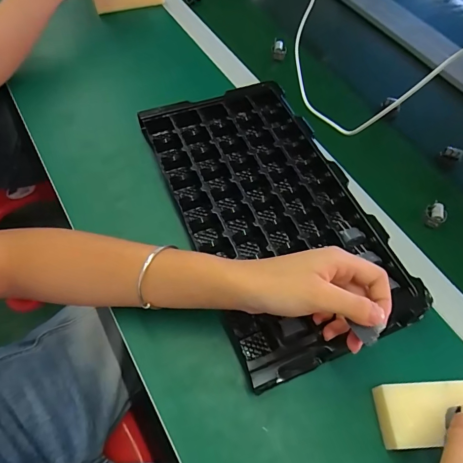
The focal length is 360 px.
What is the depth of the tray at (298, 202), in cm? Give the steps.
Endpoints: (227, 91), (346, 352)
Physical span ≈ 33.9 cm
Span in the image = √((346 − 227)² + (352 − 91)²) = 287 px
Depth = focal length × physical span ÷ span in the image = 360 × 33.9 ÷ 287 = 42.5 cm
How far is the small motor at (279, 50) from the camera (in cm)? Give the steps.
Endpoints: (279, 39), (279, 61)
Physical span ≈ 3.6 cm
Span in the image = 61 − 39 = 22 px
Depth = focal length × physical span ÷ span in the image = 360 × 3.6 ÷ 22 = 58.9 cm
